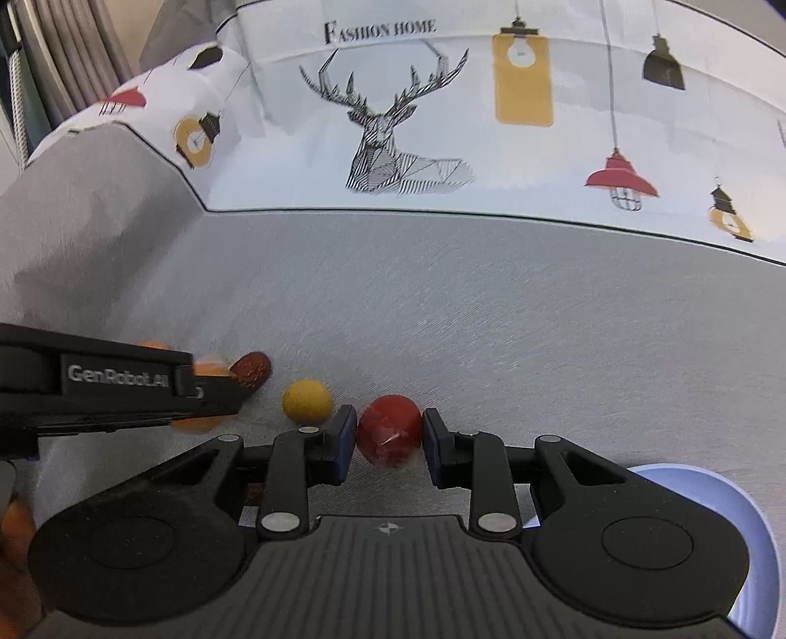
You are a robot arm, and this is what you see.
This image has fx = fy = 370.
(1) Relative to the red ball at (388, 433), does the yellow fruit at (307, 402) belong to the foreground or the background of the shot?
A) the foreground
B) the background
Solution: B) the background
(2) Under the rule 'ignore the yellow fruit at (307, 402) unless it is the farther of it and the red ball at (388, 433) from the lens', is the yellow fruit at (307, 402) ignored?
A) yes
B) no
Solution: B) no
